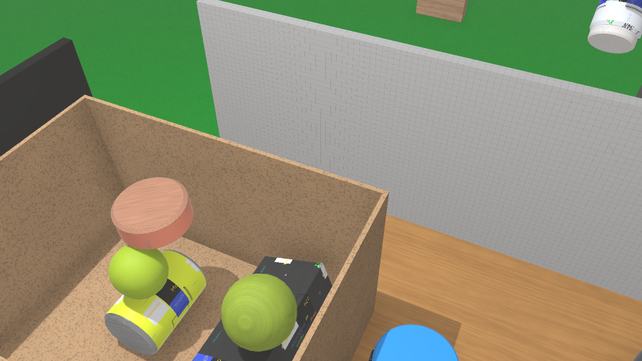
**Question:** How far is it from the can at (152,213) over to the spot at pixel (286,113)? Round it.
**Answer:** 45 centimetres.

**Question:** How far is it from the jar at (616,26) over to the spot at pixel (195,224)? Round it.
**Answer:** 68 centimetres.

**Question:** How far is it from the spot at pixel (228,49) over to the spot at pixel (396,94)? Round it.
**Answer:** 32 centimetres.

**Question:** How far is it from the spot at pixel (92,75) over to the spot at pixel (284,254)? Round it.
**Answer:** 233 centimetres.

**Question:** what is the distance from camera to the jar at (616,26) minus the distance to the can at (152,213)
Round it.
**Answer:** 22 centimetres.

